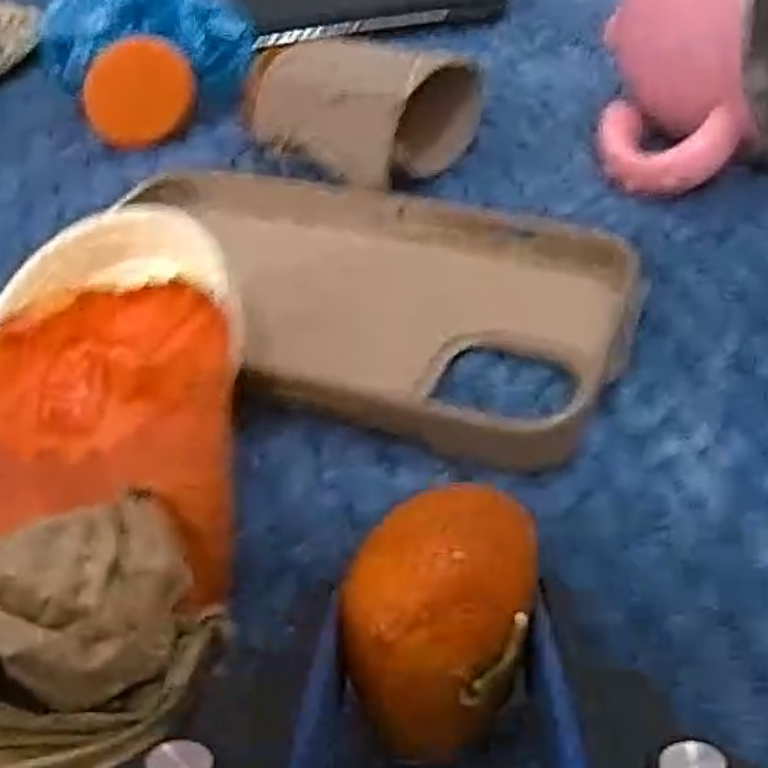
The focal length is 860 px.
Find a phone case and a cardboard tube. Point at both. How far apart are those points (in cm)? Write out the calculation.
Phone case: pixel (428, 314), depth ≈ 20.1 cm
Cardboard tube: pixel (360, 110), depth ≈ 23.0 cm
Difference in the image plane ≈ 6.2 cm
Depth difference = 23.0 - 20.1 = 2.9 cm
Total distance = √(difference in the image plane² + depth difference²) = √(6.2² + 2.9²) = 6.8 cm
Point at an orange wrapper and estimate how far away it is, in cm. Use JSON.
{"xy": [95, 413], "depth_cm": 14.9}
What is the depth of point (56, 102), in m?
0.32
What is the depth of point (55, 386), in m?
0.15
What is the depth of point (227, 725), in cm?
8.5
